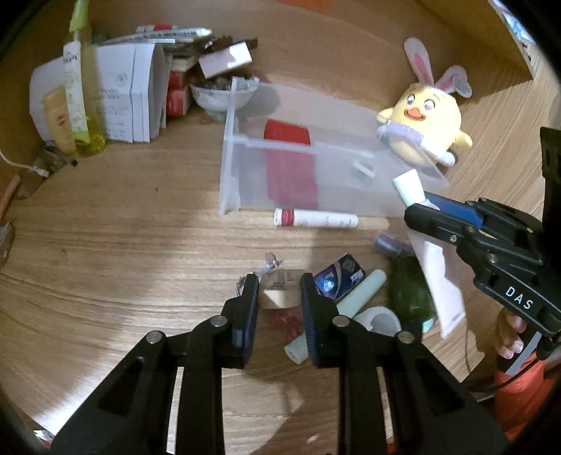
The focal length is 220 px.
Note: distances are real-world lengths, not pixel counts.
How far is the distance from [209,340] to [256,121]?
27.8 centimetres

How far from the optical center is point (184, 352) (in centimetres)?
6.5

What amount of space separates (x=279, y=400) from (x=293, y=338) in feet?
0.154

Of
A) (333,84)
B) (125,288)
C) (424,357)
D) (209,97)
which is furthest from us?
(333,84)

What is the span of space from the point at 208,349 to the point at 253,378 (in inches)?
2.98

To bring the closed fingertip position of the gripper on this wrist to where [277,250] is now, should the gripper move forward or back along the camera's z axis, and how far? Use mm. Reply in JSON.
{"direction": "forward", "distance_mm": 49}

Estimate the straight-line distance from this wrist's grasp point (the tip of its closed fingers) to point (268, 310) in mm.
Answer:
31

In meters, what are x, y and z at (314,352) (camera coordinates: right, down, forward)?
(0.013, 0.048, 0.071)

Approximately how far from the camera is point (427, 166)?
0.234m

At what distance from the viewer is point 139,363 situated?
53mm

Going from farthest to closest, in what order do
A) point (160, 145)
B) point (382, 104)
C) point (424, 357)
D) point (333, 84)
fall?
point (382, 104) > point (333, 84) > point (160, 145) > point (424, 357)

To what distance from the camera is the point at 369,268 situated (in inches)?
7.52

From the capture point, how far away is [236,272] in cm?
15.8

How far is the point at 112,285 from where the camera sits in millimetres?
122

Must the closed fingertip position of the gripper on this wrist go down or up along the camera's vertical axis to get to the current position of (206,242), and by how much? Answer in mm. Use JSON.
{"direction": "up", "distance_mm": 22}

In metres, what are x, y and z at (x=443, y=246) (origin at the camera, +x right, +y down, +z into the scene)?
(0.120, 0.015, 0.125)

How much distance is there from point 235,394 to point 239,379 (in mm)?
12

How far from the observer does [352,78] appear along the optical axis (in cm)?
33.8

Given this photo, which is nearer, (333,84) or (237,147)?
(237,147)

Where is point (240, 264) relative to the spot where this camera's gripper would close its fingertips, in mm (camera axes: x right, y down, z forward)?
(-31, -5, 33)

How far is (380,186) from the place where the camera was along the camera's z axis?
0.192 meters

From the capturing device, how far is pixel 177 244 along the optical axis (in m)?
0.159

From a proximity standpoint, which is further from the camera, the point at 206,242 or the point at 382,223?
the point at 382,223

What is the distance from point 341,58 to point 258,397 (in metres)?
0.487

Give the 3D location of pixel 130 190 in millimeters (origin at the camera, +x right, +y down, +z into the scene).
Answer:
(-151, -37, 177)

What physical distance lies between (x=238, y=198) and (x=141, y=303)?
0.379ft

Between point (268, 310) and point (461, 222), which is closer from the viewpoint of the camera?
point (461, 222)
